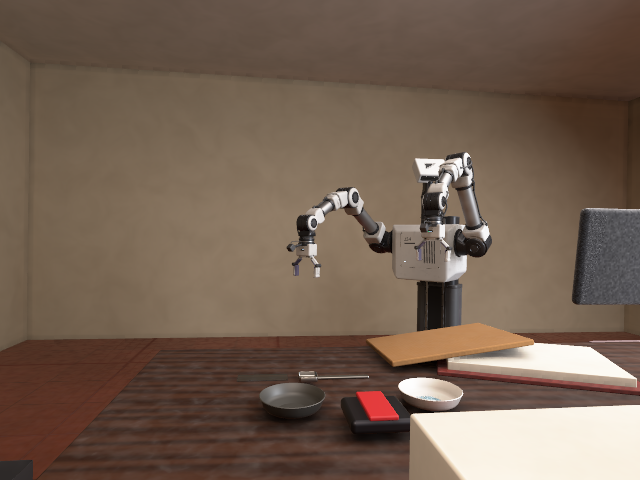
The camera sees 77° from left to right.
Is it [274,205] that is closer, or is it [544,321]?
[274,205]

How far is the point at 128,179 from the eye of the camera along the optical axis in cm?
451.5

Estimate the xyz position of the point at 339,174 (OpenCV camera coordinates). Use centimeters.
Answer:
(23.1, -77.7, 480.9)

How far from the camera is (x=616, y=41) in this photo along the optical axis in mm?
3715

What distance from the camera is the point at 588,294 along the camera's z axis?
2.28 m

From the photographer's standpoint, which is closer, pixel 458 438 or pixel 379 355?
pixel 458 438

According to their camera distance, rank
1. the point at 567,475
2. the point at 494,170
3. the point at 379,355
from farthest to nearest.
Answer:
the point at 494,170 > the point at 379,355 > the point at 567,475

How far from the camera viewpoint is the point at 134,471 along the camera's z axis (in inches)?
26.81

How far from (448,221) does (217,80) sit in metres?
3.60

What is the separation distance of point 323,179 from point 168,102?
6.387 ft

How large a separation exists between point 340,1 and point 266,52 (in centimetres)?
113.1

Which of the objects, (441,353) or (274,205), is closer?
(441,353)

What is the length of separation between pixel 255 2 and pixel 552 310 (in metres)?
4.85

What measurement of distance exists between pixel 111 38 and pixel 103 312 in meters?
2.82

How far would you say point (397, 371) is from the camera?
3.994ft

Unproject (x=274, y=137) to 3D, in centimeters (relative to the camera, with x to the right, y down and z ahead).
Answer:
(-52.9, -119.1, 471.1)

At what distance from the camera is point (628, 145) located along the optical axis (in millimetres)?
5264

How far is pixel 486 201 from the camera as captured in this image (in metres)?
5.04

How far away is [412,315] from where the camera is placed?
493.3cm

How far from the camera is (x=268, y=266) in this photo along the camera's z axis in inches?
185.57

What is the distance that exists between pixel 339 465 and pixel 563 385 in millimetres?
736

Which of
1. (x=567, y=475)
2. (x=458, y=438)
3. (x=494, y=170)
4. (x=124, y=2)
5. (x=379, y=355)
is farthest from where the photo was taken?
(x=494, y=170)

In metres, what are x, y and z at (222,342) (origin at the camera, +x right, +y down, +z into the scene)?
(-1.062, 1.117, 4.419)
